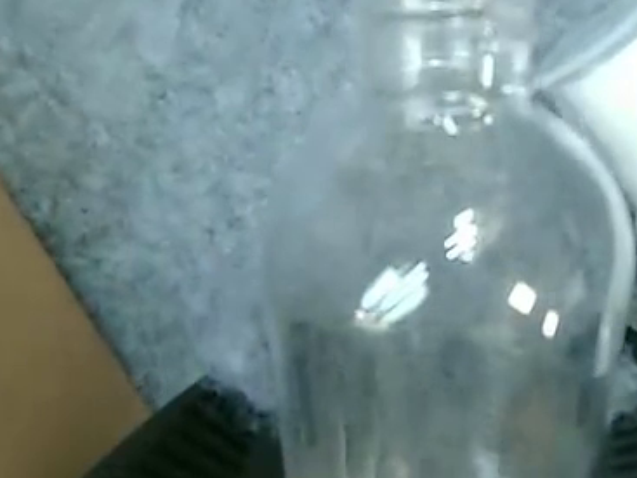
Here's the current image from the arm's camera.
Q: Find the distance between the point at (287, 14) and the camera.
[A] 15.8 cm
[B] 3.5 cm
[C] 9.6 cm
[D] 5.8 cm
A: C
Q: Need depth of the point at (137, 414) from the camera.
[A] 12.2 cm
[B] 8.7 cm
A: A
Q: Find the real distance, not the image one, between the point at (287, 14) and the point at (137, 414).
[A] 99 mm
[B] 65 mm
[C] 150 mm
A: B
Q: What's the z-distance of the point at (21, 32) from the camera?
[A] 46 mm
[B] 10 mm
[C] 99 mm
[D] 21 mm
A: C
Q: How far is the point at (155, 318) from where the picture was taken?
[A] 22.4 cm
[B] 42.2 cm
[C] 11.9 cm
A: C
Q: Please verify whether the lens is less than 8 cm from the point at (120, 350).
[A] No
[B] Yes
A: A
